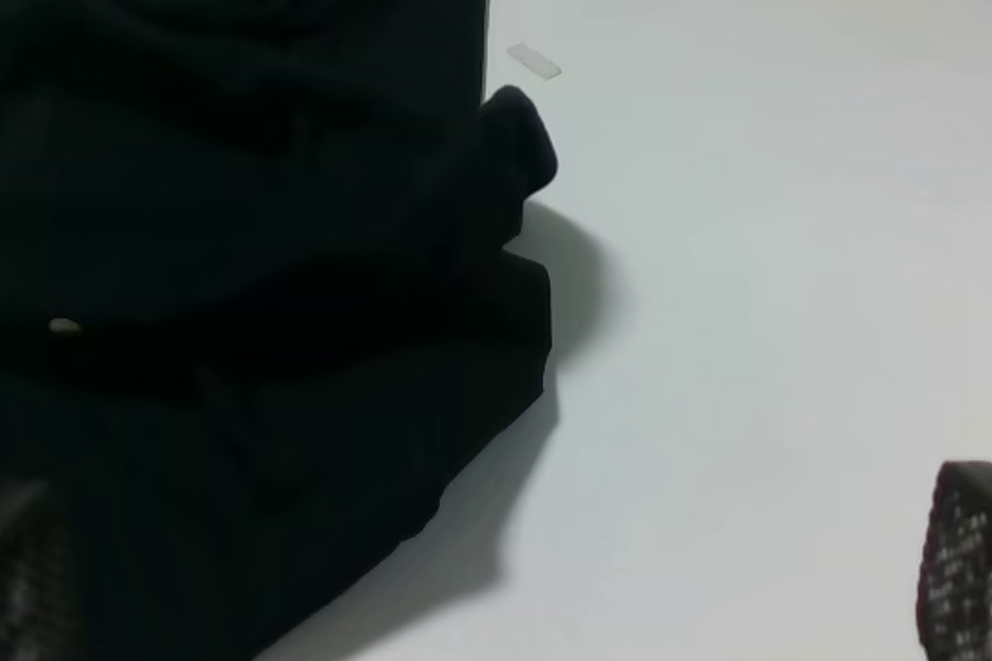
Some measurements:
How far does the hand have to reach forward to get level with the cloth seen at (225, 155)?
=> 0.353 m
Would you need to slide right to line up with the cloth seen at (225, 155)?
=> No
